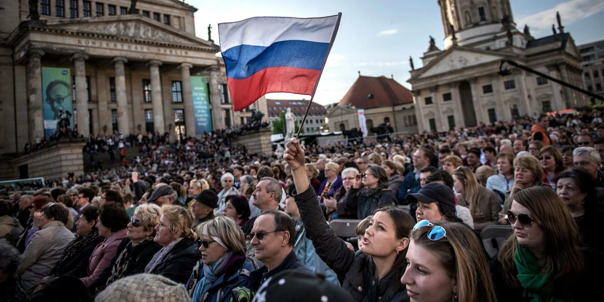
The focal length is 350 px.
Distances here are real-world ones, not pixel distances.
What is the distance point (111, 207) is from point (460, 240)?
4.52 m

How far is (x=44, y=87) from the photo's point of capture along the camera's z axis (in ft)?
92.0

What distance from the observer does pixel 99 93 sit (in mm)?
35812

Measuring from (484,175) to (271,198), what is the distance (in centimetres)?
404

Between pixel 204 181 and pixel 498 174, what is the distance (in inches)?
240

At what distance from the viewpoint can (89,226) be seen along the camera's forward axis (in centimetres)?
520

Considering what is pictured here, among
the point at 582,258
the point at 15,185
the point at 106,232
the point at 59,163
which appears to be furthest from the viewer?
the point at 59,163

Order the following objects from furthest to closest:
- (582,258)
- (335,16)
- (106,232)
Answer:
(106,232) → (335,16) → (582,258)

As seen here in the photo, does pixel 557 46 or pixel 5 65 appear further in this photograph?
pixel 557 46

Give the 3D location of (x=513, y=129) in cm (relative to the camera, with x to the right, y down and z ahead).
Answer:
(1363, -141, 2275)

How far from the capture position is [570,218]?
94.7 inches

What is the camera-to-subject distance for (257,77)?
4.28 meters

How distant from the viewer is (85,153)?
28.8m

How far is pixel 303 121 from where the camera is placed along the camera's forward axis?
3012 mm

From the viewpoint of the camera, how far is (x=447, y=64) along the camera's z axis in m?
56.9

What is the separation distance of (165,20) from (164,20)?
23 centimetres

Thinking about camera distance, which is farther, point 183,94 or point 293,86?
point 183,94

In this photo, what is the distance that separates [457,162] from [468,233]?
5079mm

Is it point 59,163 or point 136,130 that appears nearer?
point 59,163

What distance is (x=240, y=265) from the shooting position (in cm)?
338

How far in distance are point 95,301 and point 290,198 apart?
9.49 feet

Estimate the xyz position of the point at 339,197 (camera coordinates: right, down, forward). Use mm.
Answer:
(681, 853, 6453)

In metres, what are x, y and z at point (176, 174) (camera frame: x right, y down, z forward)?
(-4.76, 0.90, 13.35)
